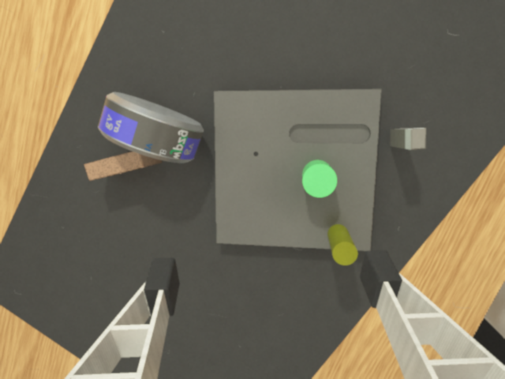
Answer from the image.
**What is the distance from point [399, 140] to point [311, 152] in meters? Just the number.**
0.07

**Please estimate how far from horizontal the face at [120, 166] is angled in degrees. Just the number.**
0

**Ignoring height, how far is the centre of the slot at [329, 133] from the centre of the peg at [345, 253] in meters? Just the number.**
0.09

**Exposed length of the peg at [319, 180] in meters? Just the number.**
0.04

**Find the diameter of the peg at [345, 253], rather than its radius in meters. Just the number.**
0.02

